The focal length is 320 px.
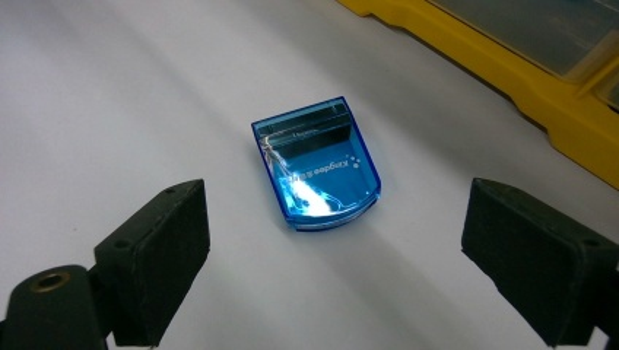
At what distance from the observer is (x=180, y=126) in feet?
0.60

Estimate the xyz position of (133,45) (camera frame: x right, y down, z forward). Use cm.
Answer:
(-11.8, -8.8, 21.2)

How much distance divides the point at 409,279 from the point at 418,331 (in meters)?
0.02

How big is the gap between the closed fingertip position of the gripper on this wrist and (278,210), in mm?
54

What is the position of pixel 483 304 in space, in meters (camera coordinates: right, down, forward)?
(0.077, 0.056, 0.138)

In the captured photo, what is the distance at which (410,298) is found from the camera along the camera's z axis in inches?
5.52

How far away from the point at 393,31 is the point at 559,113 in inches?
4.25

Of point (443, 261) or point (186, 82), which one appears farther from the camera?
point (186, 82)

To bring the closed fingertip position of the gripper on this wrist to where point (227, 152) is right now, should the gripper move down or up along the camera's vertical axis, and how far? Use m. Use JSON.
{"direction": "up", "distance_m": 0.021}

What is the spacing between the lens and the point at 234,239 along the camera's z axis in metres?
0.15

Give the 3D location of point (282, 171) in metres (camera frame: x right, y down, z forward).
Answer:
(-0.012, -0.002, 0.150)

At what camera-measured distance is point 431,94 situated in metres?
0.19

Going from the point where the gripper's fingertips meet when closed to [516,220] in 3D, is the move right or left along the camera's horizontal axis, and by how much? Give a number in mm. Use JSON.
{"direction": "right", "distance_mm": 41}

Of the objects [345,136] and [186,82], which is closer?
[345,136]

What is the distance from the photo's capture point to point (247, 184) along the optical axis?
0.17 metres

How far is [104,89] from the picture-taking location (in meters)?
0.20

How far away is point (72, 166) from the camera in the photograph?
0.571 feet

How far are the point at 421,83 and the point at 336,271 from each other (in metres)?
0.12

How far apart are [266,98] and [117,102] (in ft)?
0.30

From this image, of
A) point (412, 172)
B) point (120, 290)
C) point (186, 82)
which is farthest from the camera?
point (186, 82)

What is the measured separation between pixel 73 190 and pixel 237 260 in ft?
0.33

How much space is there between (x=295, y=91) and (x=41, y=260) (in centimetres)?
15.8

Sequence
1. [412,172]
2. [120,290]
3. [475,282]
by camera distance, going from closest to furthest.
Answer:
[120,290] → [475,282] → [412,172]

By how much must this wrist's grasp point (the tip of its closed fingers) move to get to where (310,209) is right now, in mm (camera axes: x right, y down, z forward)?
(-8, 7, 32)

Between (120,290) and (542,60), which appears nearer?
(120,290)

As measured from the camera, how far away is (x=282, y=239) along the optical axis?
0.502 ft

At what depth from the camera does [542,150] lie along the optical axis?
168 millimetres
